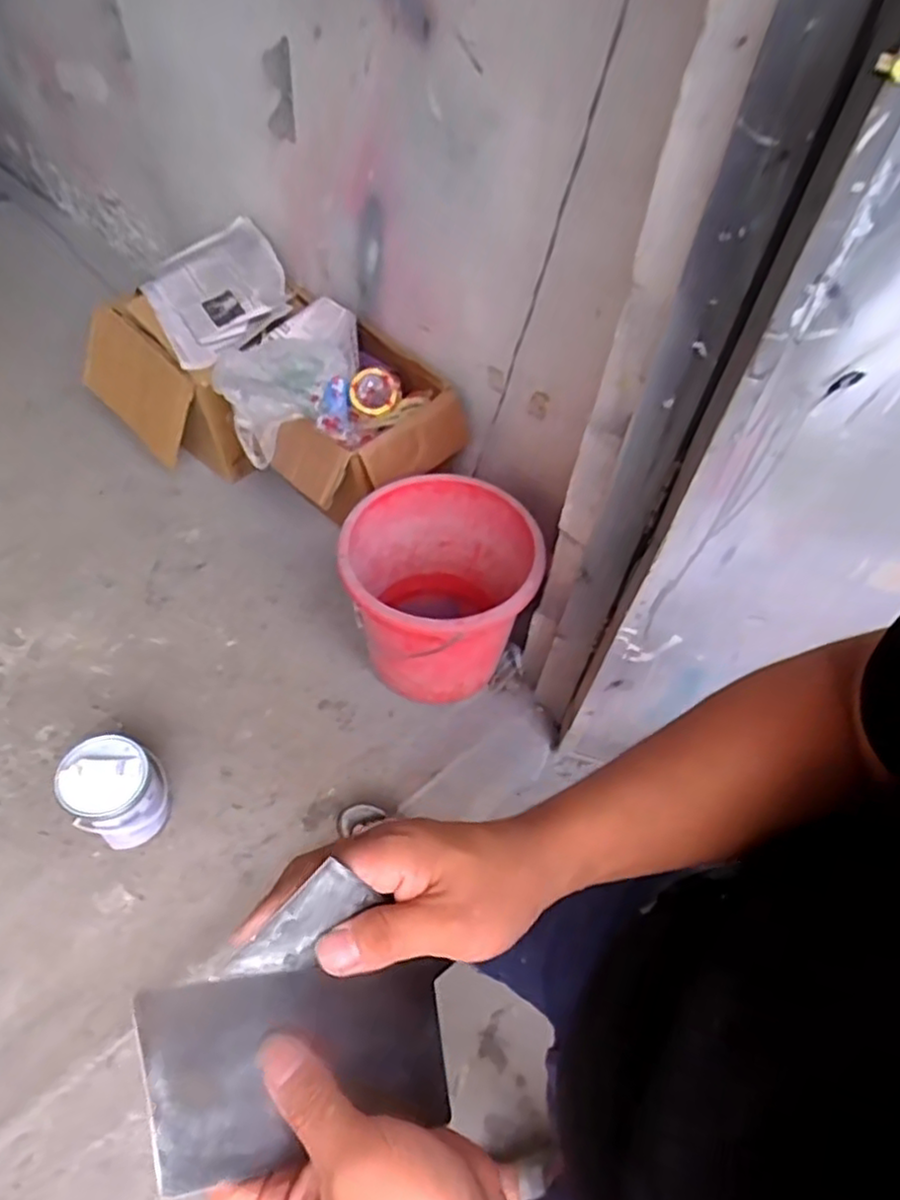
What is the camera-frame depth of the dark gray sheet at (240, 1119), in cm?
29.9
